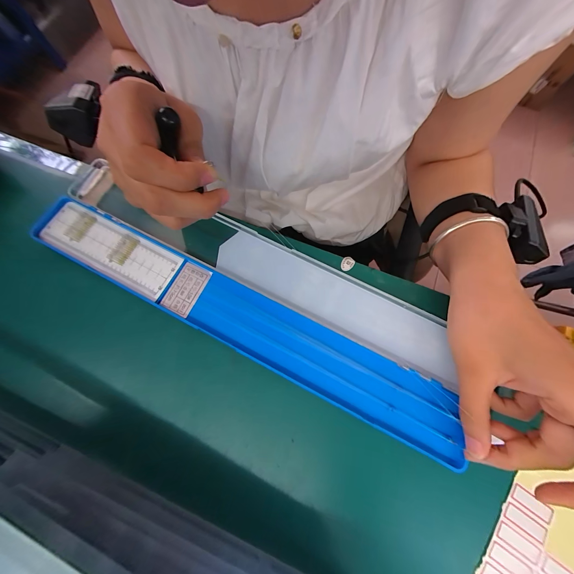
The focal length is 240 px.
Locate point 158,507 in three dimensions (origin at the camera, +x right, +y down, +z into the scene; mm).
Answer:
(-99, 170, 187)

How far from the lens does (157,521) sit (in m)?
0.177

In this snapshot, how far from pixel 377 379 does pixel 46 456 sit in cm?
27.6

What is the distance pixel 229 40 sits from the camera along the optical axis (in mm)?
169

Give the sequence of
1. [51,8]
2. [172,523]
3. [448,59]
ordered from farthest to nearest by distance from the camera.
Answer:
[51,8] > [172,523] > [448,59]

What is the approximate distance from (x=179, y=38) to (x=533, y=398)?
0.379 metres

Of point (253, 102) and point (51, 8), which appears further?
point (51, 8)

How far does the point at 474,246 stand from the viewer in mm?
207

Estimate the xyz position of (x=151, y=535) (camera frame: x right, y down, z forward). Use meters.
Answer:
(-0.094, 0.172, 0.167)

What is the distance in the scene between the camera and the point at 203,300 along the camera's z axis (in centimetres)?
23.9

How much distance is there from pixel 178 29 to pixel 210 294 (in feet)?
0.677

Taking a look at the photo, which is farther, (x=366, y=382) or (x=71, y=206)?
(x=71, y=206)

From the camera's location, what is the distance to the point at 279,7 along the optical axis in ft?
0.490

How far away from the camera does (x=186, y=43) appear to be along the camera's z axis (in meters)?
0.181

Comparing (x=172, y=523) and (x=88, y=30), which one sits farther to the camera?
(x=88, y=30)

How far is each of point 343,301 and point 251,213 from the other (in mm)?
157

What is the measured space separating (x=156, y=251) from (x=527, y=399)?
0.345 m

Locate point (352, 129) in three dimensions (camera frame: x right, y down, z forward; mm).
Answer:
(49, -119, 183)

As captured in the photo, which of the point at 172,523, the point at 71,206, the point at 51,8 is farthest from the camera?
the point at 51,8

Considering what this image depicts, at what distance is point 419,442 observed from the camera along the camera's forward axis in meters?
0.201

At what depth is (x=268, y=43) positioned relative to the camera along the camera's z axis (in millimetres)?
163

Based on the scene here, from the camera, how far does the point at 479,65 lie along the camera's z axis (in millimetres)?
141

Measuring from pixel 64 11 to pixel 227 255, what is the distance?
6.065ft
